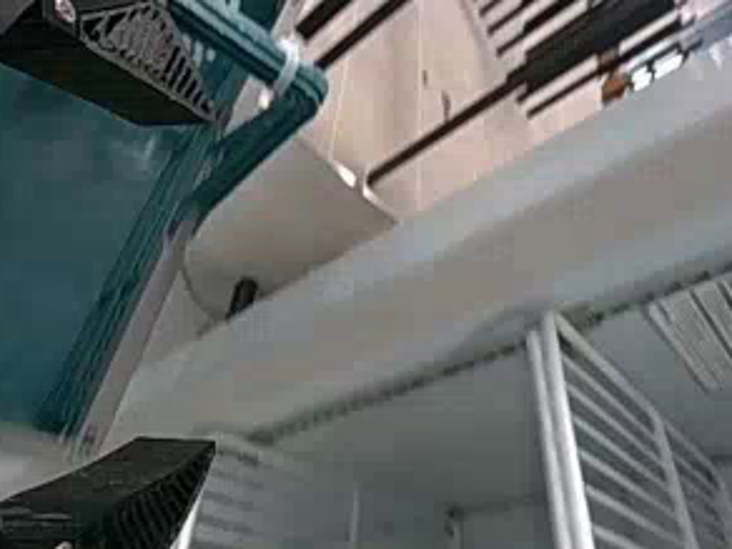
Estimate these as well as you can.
Q: what is distance of point column 517, row 126 to the camera
A: The distance between the lens and point column 517, row 126 is 250.8 centimetres.
Q: Say whether point column 713, row 189 sits closer to the lens than point column 299, row 324 does.
A: Yes.
Q: Give me the range from the camera to point column 658, row 234.
A: Seen from the camera, point column 658, row 234 lies at a depth of 24.5 centimetres.
Q: Which sits in front relative to the camera, point column 407, row 119 or point column 179, row 104?
A: Looking at point column 407, row 119 and point column 179, row 104, what sits nearer the lens is point column 179, row 104.
Q: Range to point column 462, row 171?
A: Point column 462, row 171 appears at a camera distance of 174.1 centimetres.
Q: How much is the distance from point column 179, row 104 to point column 713, row 189?
A: The actual distance between point column 179, row 104 and point column 713, row 189 is close to 21.1 centimetres.
